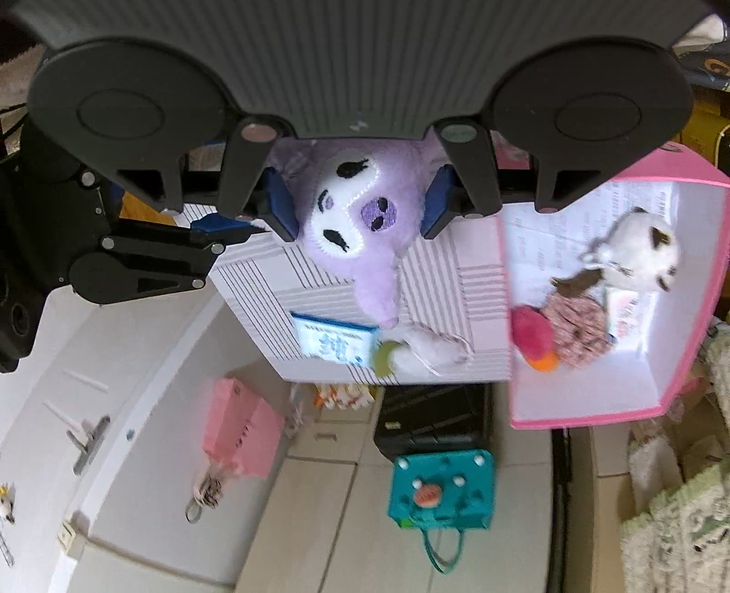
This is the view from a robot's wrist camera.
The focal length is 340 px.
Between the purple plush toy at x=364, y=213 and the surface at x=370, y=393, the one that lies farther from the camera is the surface at x=370, y=393.
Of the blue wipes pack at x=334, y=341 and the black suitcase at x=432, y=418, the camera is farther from the black suitcase.
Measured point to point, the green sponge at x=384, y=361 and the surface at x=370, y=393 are 0.996 metres apart.
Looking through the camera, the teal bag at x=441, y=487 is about 0.835 metres away.
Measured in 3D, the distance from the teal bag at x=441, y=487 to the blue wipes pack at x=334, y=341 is 0.625 metres.
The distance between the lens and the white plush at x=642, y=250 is 0.215 metres.
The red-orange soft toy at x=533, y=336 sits 0.345 metres from the camera.
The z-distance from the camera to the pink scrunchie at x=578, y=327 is 0.333 metres.
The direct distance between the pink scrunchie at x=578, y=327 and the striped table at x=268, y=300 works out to 0.413 metres.
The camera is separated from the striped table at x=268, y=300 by 0.482 metres.
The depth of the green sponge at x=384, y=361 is 0.450 metres.
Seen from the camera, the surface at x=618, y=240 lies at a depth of 0.239 metres.
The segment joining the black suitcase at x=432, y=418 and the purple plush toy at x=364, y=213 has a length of 0.924 metres.
